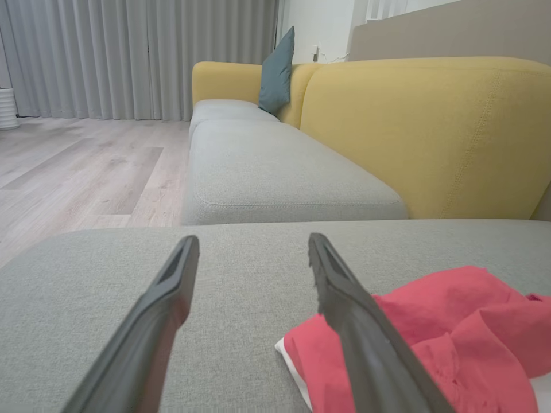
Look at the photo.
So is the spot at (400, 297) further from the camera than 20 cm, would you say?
Yes.
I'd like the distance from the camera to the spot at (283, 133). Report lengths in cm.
Around 124.4 cm.
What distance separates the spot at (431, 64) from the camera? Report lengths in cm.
Around 79.5 cm.
